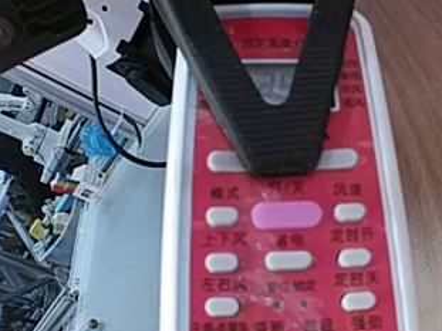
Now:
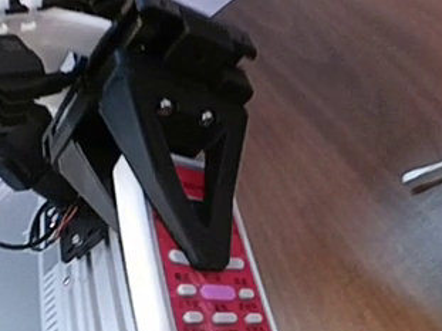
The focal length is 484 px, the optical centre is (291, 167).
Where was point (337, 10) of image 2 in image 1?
out of view
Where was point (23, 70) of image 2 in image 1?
moved
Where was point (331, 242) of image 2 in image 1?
out of view
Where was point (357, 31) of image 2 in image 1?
out of view
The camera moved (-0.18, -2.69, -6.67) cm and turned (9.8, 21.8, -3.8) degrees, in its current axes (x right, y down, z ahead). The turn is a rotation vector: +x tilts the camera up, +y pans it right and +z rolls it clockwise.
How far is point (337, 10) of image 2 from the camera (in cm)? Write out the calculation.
Same point in image 1: out of view, so can't triangulate
Depth ~ 49.8 cm
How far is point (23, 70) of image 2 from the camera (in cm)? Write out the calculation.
Same point in image 1: it moved, so can't triangulate
Depth ~ 15.1 cm
